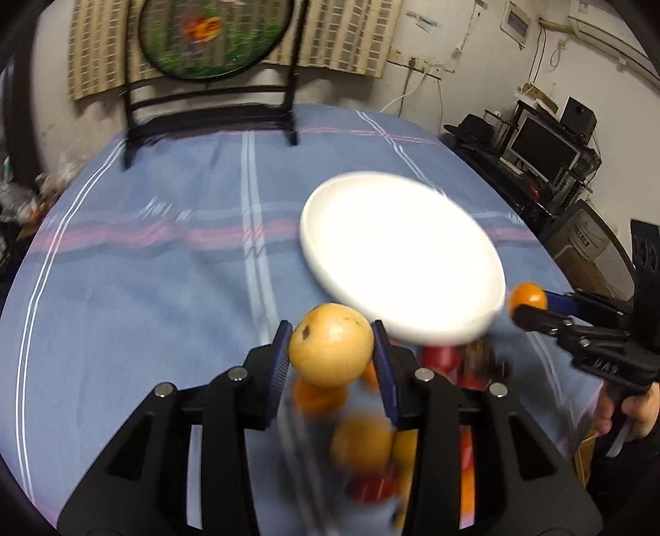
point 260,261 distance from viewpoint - 25.2 cm
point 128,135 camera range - 32.4 cm
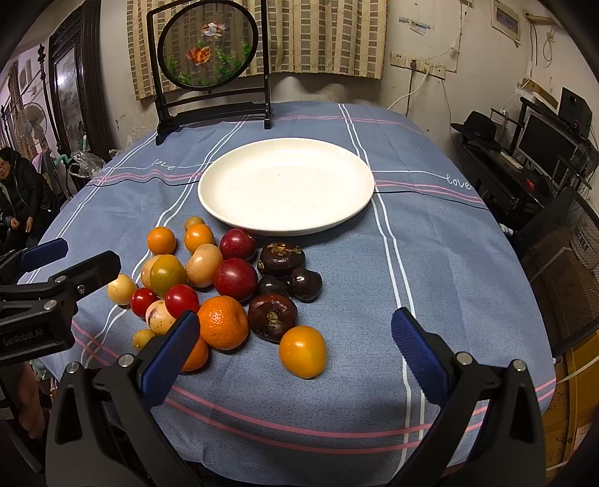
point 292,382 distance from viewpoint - 16.0 cm
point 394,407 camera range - 13.7 cm
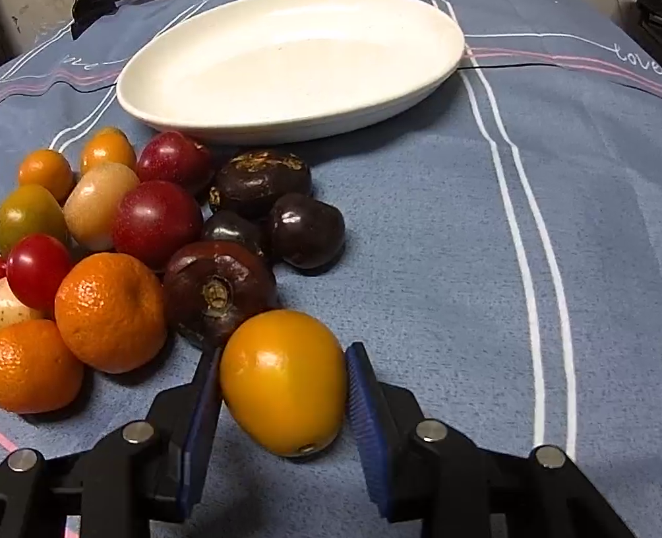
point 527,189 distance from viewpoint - 18.2 cm
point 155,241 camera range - 15.4 cm
